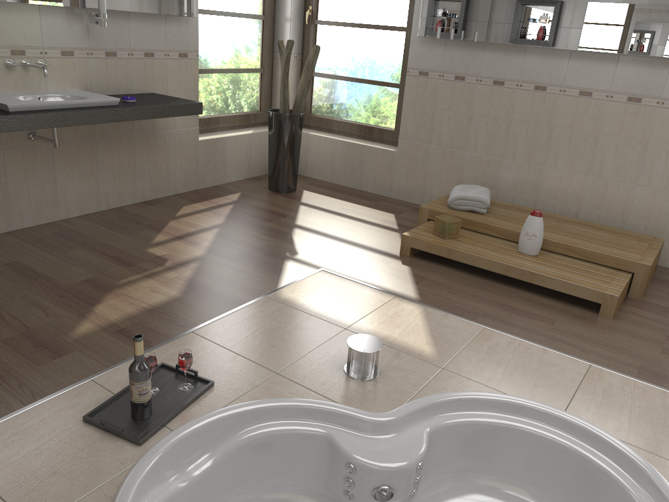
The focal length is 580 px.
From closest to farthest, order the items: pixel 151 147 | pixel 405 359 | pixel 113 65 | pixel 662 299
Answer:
pixel 405 359 → pixel 662 299 → pixel 113 65 → pixel 151 147

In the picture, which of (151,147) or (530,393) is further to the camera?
(151,147)

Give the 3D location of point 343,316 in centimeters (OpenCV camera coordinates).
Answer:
(5, 32, 284)

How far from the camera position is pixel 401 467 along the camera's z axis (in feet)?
6.45

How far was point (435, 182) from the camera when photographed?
4683 millimetres

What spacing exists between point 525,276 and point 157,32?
9.60 feet

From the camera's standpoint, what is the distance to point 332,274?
3306mm

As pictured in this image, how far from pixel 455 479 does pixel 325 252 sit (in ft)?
5.52

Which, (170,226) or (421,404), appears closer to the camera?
(421,404)

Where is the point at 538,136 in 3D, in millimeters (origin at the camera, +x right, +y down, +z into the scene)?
(1456, -813, 4133)

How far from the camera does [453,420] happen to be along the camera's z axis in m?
2.22

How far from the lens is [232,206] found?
4.35 meters

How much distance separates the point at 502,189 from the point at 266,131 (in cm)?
214

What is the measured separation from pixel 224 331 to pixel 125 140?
2.05 meters

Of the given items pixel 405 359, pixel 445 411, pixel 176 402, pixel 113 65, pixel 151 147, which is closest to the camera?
pixel 176 402

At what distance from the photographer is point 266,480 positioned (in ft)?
7.06

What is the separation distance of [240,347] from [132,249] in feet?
4.22

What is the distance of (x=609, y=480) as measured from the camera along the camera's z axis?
202 cm

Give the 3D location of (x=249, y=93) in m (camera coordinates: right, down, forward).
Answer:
(-0.76, -1.41, 5.18)

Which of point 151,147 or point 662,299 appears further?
point 151,147

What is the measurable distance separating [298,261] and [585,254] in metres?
1.70

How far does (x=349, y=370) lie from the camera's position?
7.83 feet

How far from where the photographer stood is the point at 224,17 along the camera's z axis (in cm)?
471
